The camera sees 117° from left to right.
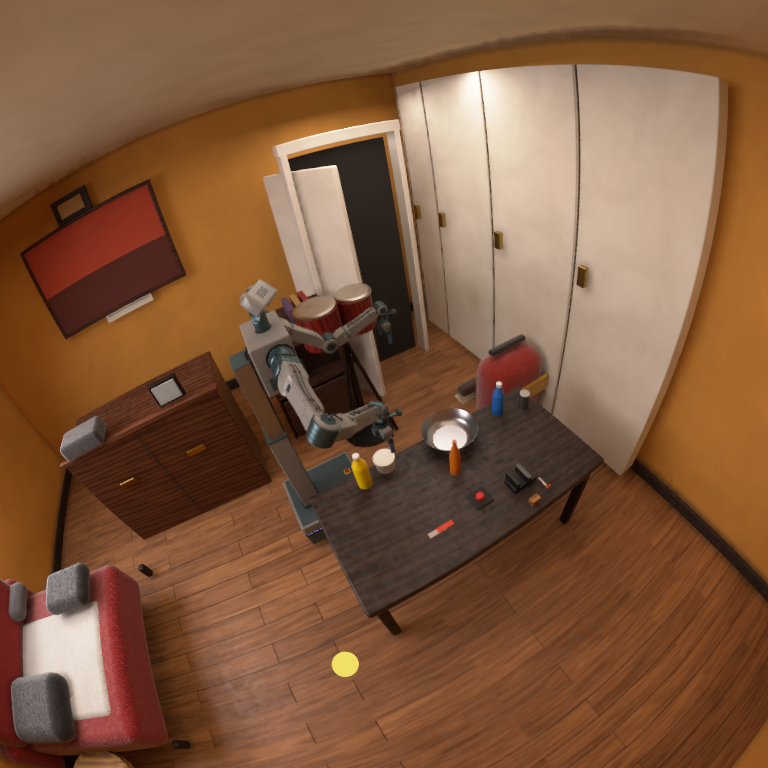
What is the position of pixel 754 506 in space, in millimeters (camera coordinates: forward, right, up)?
(1383, 2211, -731)

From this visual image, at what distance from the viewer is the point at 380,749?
132.1cm

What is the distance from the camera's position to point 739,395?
1.377 metres

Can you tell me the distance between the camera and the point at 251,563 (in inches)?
91.20

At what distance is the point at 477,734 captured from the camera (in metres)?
1.313

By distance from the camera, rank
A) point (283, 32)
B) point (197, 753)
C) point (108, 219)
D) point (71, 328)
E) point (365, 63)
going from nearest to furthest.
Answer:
1. point (283, 32)
2. point (197, 753)
3. point (365, 63)
4. point (108, 219)
5. point (71, 328)

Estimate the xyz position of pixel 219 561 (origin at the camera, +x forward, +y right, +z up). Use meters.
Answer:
(2.345, -1.192, -1.286)

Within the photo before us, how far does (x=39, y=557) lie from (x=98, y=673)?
1791 mm

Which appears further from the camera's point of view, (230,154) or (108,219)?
(230,154)

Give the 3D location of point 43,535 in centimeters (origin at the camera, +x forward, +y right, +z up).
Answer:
(231.7, -321.4, -143.0)

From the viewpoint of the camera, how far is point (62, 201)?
79.61 inches

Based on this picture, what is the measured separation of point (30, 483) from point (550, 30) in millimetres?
5219

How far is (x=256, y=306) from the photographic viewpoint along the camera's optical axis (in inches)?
57.10

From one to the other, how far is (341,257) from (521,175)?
4.435 ft

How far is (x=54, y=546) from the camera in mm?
2376

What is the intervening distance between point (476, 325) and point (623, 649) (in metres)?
2.784

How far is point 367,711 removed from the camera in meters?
1.504

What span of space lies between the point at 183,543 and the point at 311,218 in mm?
2646

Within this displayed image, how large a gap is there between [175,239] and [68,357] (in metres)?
1.592

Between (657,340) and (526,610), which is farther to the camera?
(526,610)

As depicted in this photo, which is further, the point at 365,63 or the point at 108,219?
the point at 108,219

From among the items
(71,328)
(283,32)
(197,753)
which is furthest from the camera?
(71,328)

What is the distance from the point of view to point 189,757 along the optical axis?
4.058ft
